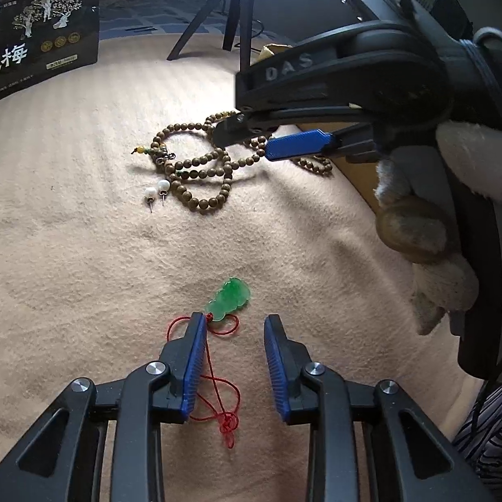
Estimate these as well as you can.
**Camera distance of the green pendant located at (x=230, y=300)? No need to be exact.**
15 cm

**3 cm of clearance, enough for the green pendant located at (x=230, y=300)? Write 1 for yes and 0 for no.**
1

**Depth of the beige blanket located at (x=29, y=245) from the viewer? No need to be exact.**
13 cm

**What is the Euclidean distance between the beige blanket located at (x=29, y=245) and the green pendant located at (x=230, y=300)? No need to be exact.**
14 cm

